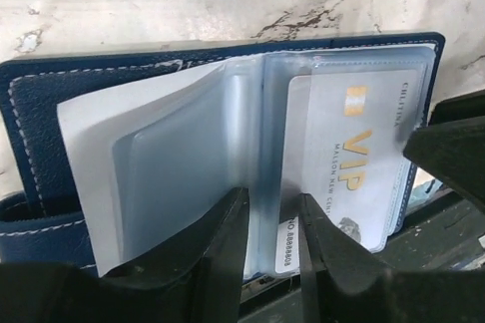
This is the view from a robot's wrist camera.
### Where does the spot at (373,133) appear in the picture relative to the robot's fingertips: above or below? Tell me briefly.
In the picture, the spot at (373,133) is above the robot's fingertips.

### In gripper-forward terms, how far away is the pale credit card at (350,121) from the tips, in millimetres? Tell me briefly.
I'd say 20 mm.

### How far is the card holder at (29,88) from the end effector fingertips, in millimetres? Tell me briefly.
85 mm away.

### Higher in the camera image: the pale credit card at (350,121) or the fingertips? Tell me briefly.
The pale credit card at (350,121) is higher in the camera image.

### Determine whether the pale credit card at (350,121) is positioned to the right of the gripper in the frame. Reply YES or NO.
YES

